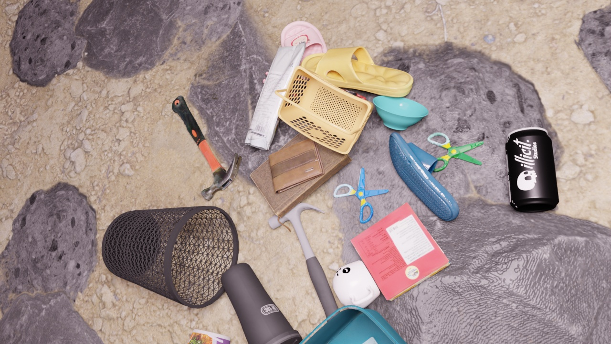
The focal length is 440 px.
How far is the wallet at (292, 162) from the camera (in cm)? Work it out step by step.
Edges: (271, 175), (319, 155)
Physical span across the line of sight ≈ 11.7 cm
Apparent span = sqrt((319 - 271)^2 + (175 - 155)^2) = 52 px
Distance from the camera = focal length * physical span / apparent span = 440 * 11.7 / 52 = 99.0 cm
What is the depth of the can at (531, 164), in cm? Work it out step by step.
Edges: (527, 127), (535, 212)
Physical span across the line of sight ≈ 15.9 cm
Apparent span = sqrt((535 - 527)^2 + (212 - 127)^2) = 85 px
Distance from the camera = focal length * physical span / apparent span = 440 * 15.9 / 85 = 82.3 cm
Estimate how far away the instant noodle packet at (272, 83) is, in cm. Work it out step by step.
Edges: (292, 46), (255, 147)
Physical span across the line of sight ≈ 26.5 cm
Apparent span = sqrt((292 - 255)^2 + (147 - 46)^2) = 108 px
Distance from the camera = focal length * physical span / apparent span = 440 * 26.5 / 108 = 108.0 cm
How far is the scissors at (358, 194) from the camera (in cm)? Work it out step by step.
Edges: (337, 186), (372, 216)
Physical span across the line of sight ≈ 10.3 cm
Apparent span = sqrt((372 - 337)^2 + (216 - 186)^2) = 46 px
Distance from the camera = focal length * physical span / apparent span = 440 * 10.3 / 46 = 98.5 cm
